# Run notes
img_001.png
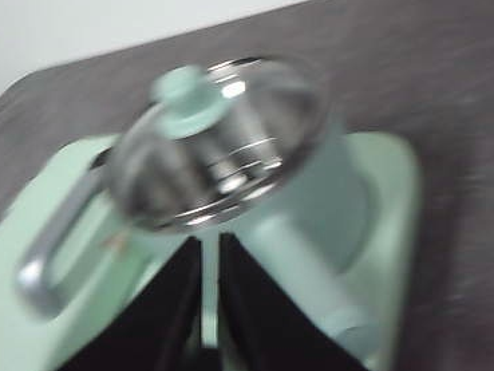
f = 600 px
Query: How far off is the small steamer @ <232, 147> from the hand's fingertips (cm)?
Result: 28.0 cm
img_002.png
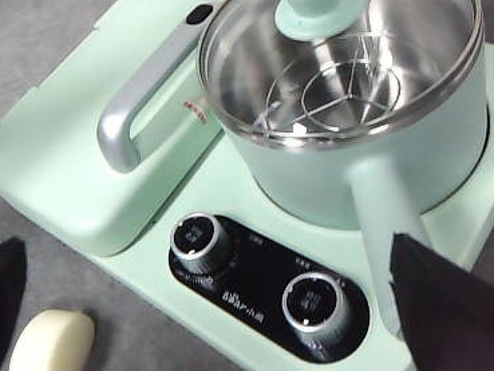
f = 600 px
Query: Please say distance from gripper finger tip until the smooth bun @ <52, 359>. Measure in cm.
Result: 32.0 cm
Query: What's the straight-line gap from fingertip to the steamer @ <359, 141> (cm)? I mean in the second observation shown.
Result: 18.0 cm
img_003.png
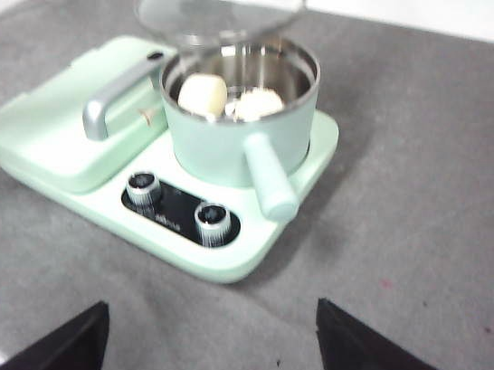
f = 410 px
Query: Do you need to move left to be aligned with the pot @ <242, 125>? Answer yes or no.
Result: no
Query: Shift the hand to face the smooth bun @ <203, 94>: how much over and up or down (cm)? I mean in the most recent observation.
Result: left: 0.9 cm, up: 3.7 cm
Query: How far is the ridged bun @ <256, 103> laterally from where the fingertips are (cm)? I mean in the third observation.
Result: right: 4.4 cm
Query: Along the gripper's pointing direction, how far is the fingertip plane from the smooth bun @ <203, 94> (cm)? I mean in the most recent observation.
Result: 33.0 cm
